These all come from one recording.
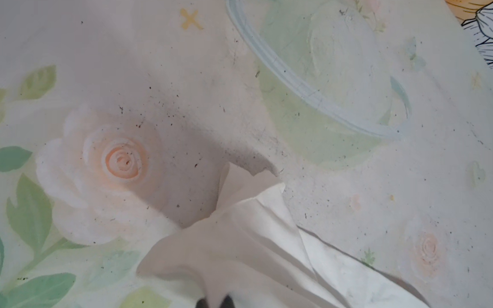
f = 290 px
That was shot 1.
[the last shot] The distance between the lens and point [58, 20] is 20.1 cm.
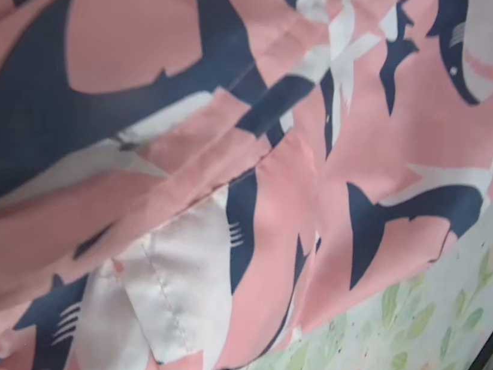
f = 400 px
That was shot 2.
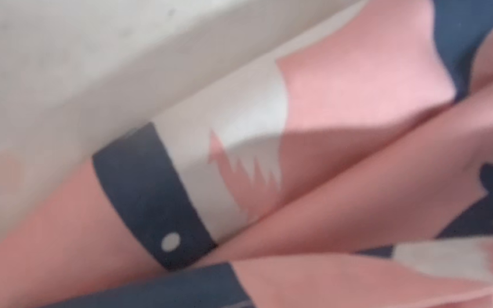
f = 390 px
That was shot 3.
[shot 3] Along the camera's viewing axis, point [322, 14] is 9.9 cm out.
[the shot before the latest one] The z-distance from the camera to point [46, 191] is 10.0 cm.
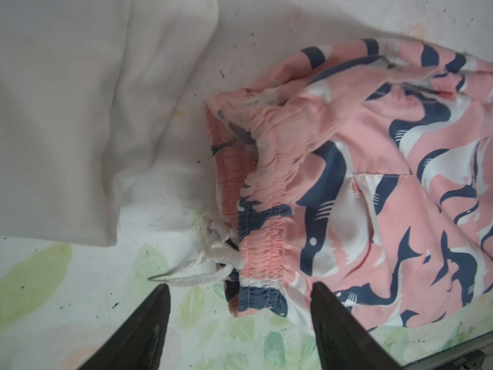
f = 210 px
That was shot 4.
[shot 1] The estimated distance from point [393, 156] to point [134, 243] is 31.5 cm.
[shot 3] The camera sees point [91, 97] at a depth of 8.0 cm.
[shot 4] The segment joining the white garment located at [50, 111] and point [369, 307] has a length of 25.0 cm.
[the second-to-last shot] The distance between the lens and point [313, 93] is 9.0 cm.
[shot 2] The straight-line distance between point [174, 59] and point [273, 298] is 12.2 cm.
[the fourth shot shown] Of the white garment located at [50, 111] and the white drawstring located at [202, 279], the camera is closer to the white garment.
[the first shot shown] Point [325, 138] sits 32.1 cm from the camera.
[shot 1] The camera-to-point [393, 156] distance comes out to 37.4 cm.
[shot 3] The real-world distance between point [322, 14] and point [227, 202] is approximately 4.6 cm.
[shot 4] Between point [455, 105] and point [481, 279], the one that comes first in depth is point [455, 105].
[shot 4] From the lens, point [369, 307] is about 18.4 cm away.
